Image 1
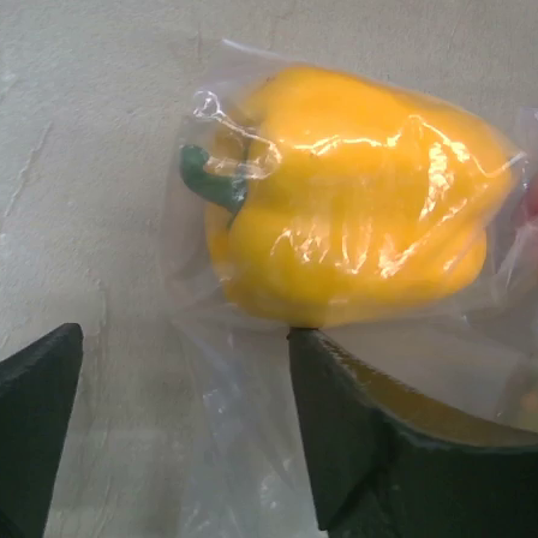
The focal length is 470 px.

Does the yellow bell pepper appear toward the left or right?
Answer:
right
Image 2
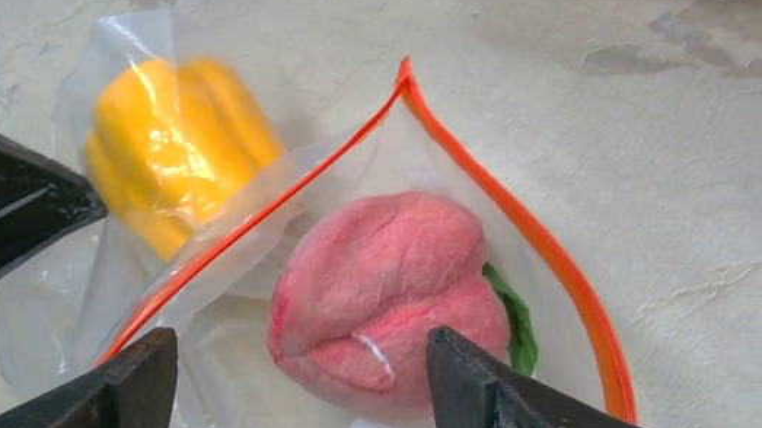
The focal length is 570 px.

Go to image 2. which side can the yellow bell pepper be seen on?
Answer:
left
